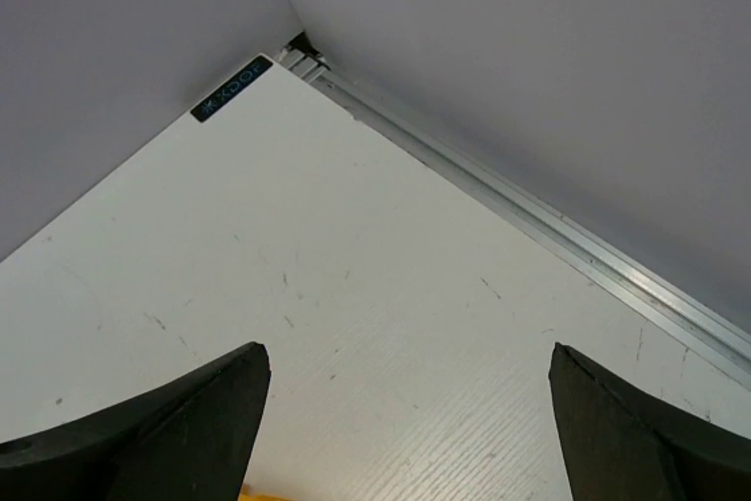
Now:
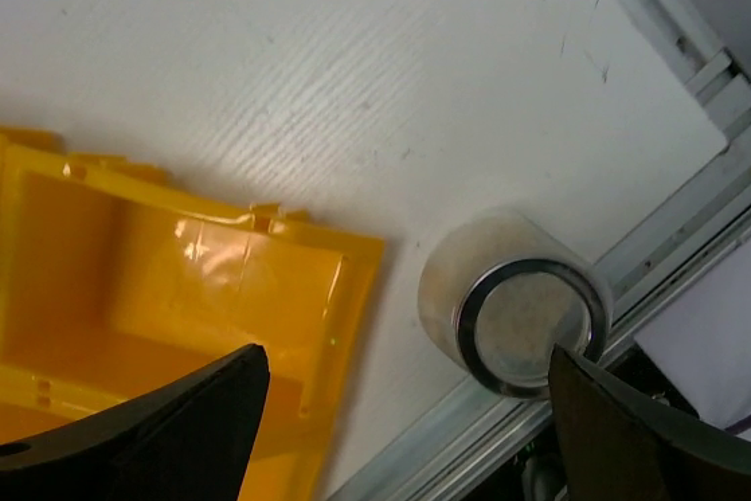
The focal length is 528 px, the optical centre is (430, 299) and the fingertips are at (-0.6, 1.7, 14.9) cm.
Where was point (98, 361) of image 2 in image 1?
out of view
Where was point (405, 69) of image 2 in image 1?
[524, 423]
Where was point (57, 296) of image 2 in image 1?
out of view
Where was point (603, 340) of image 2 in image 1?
out of view
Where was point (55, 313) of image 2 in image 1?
out of view
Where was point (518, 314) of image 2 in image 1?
out of view
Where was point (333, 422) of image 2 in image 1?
out of view
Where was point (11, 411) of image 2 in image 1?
out of view
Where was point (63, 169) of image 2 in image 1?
out of view
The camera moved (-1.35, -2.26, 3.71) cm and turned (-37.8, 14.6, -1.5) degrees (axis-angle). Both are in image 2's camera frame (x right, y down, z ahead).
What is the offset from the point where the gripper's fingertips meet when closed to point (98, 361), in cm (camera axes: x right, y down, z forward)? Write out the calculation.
Same point in image 1: out of view, so can't triangulate
Estimated depth ≈ 29.6 cm
Right of the camera ≈ -18.8 cm
Down from the camera ≈ 3.6 cm
Offset = (right, down, depth) − fingertips = (-18.8, 3.6, 29.6) − (-0.6, 1.7, 14.9) = (-18.2, 1.9, 14.7) cm
Is that point where the fingertips would close? no
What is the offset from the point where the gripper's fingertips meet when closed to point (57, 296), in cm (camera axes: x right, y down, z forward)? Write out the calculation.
Same point in image 1: out of view, so can't triangulate
Estimated depth ≈ 29.3 cm
Right of the camera ≈ -21.0 cm
Down from the camera ≈ -0.2 cm
Offset = (right, down, depth) − fingertips = (-21.0, -0.2, 29.3) − (-0.6, 1.7, 14.9) = (-20.4, -1.9, 14.4) cm
Is that point where the fingertips would close? no
